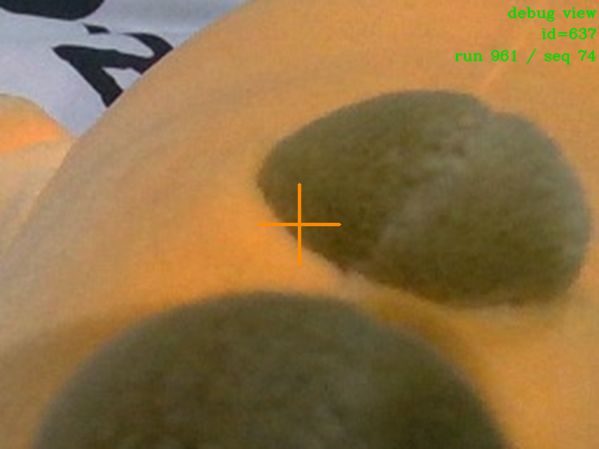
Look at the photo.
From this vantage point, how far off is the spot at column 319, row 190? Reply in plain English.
The spot at column 319, row 190 sits about 7.5 cm away.

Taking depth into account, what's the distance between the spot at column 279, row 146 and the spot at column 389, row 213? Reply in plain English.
Around 1.4 cm, point to point.

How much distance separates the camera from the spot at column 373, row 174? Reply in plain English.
Looks like 7.4 cm.

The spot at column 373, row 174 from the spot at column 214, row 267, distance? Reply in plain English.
approx 1.4 cm

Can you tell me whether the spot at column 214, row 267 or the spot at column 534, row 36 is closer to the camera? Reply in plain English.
The spot at column 214, row 267 is closest.

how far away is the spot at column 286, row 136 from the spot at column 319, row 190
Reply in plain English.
Looks like 1.0 cm.

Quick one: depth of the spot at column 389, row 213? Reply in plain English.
Around 7.2 cm.

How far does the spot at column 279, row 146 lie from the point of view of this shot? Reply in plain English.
The depth is 8.2 cm.

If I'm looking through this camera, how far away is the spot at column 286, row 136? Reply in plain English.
About 8.3 cm.

